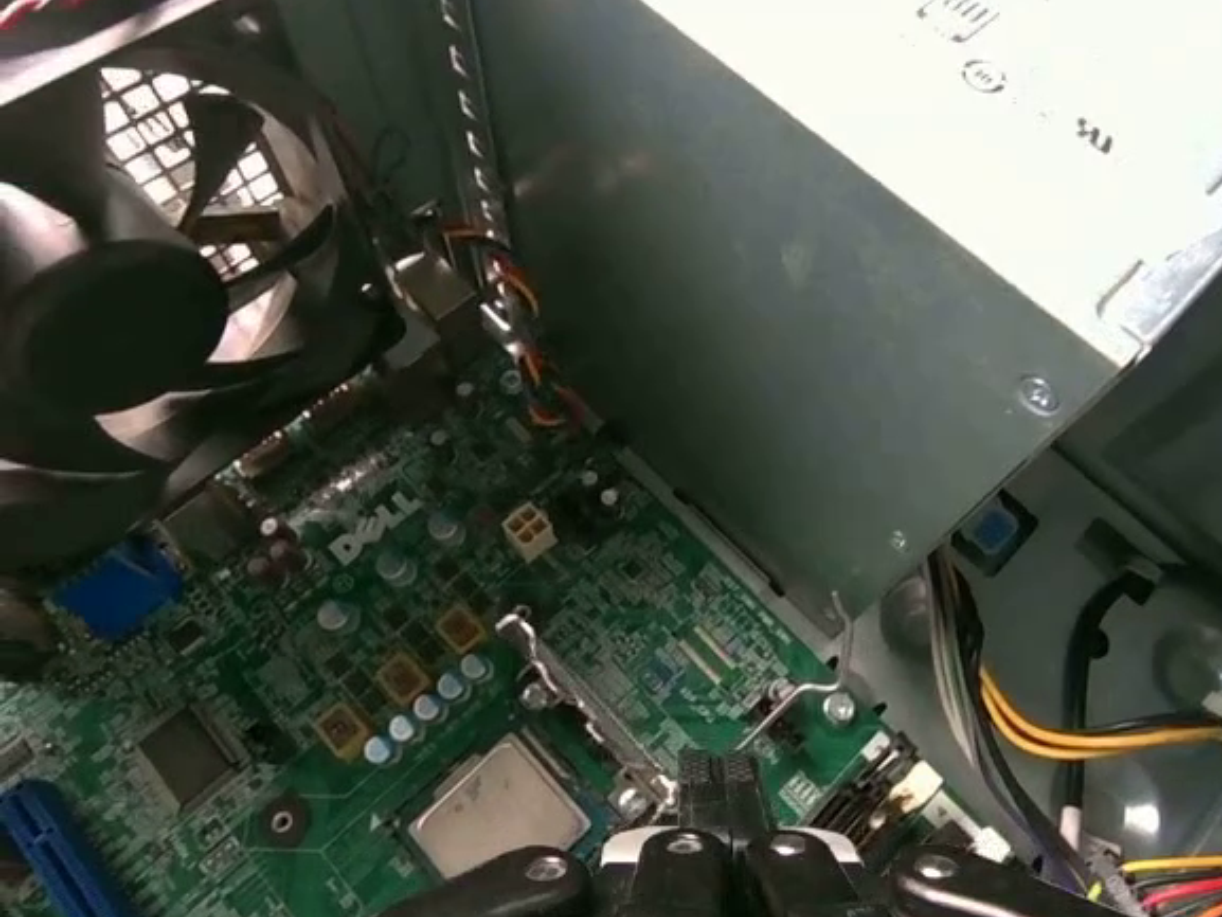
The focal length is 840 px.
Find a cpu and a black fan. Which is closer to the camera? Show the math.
Cpu: at (498, 812), depth ≈ 20.0 cm
Black fan: at (128, 265), depth ≈ 13.6 cm
Comparison: 13.6 < 20.0
Answer: black fan
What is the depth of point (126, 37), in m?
0.111
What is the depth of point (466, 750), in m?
0.209
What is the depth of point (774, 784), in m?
0.213
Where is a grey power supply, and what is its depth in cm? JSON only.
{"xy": [848, 221], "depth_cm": 12.0}
